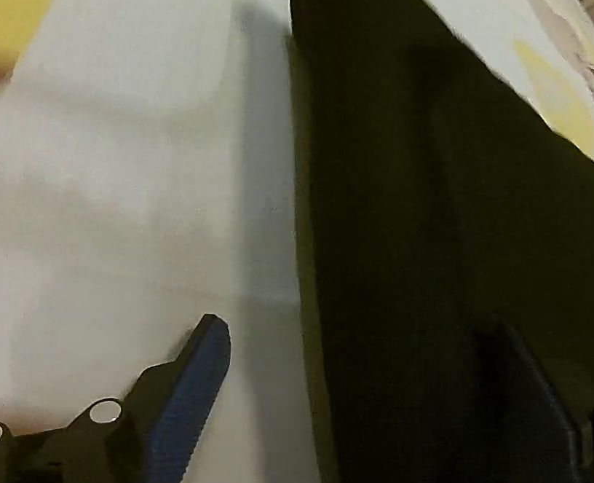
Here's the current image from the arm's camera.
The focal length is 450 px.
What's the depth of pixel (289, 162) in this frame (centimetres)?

16.1

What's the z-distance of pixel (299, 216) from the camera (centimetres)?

15.5

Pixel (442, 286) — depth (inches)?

4.8

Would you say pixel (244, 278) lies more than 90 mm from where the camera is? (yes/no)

yes

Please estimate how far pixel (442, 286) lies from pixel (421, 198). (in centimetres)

2.8

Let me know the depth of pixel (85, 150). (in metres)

0.120

